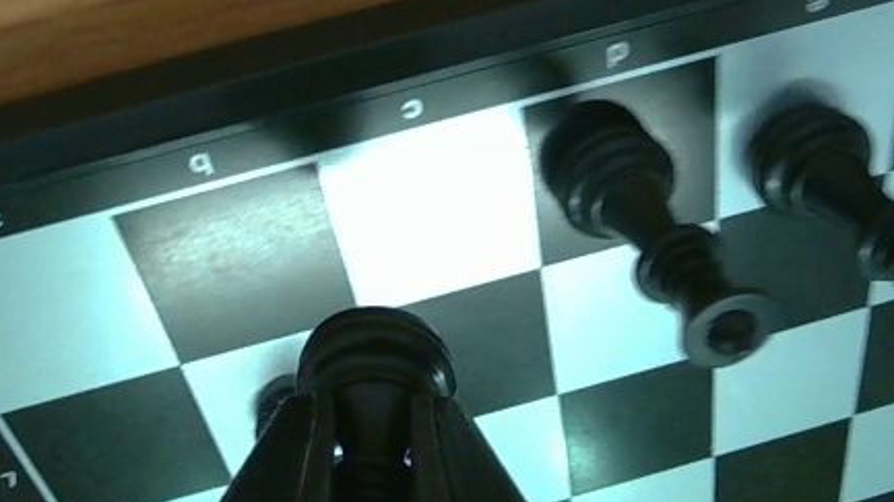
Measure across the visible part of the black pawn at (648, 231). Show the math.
Actual size ≈ 4.3 cm
Edge pixels: (566, 113), (739, 360)
Size in the image = sqrt((739 - 566)^2 + (360 - 113)^2) = 302 px
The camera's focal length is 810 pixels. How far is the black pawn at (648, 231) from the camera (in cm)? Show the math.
Distance = focal length * actual size / size in the image = 810 * 4.3 / 302 = 11.5 cm
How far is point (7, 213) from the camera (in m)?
0.116
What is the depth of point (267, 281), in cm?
13.0
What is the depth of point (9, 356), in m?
0.129
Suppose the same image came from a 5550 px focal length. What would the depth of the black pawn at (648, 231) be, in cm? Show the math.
Distance = focal length * actual size / size in the image = 5550 * 4.3 / 302 = 79.0 cm
